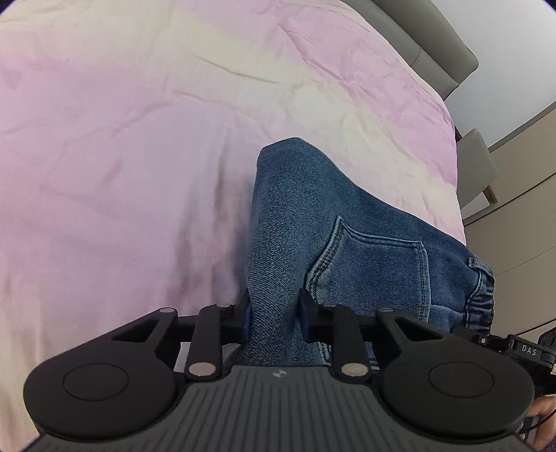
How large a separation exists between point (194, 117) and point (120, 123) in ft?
0.253

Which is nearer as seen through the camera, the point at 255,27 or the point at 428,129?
the point at 255,27

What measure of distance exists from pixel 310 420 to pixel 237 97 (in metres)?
0.320

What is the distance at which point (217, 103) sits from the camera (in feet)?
0.853

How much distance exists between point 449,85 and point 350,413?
133.7cm

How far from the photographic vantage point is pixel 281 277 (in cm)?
13.5

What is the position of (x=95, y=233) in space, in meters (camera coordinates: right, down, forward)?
(-0.132, 0.001, 0.152)

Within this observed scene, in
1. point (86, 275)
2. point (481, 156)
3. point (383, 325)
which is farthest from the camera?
point (481, 156)

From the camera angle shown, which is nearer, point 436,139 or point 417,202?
point 417,202

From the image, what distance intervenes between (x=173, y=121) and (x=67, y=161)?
0.108 metres

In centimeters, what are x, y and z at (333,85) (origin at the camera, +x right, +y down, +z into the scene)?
(11.1, -30.0, 46.6)

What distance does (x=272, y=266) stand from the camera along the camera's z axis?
0.138 metres

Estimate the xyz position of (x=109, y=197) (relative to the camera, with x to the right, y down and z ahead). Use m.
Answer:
(-0.129, -0.026, 0.165)

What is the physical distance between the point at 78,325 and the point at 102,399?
5.07 inches

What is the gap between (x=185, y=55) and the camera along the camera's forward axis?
0.864 feet

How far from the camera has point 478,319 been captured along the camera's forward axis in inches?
9.40

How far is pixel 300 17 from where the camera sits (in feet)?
1.597

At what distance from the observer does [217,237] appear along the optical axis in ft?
0.652

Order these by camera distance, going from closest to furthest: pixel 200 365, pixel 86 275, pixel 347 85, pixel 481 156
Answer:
pixel 200 365 → pixel 86 275 → pixel 347 85 → pixel 481 156

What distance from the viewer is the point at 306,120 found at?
348mm

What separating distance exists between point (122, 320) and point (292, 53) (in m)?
0.519

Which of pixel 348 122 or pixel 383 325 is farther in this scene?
pixel 348 122

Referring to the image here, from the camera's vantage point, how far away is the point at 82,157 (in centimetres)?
15.9
